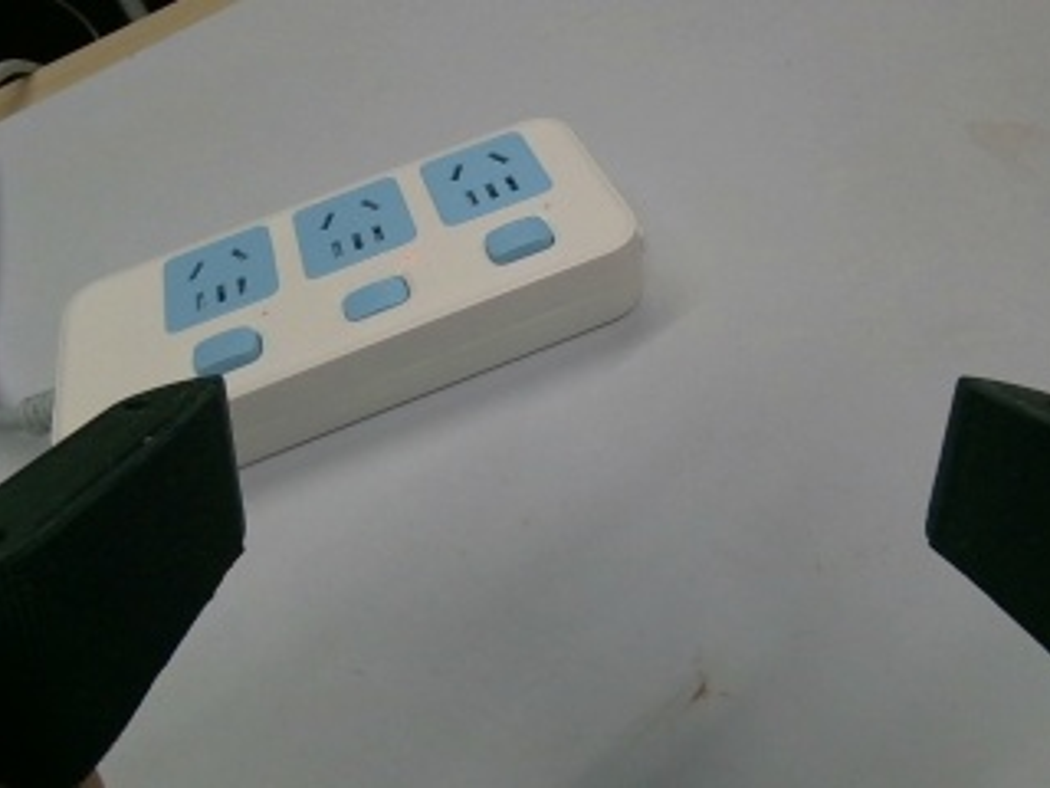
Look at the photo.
Input: If a pan meant to centre the power strip went the wrong way, which edge of the view would the power strip drift toward, left or right?
Output: left
Input: Suppose the picture is shown in a mirror. Does the power strip then appear on the left?
Output: no
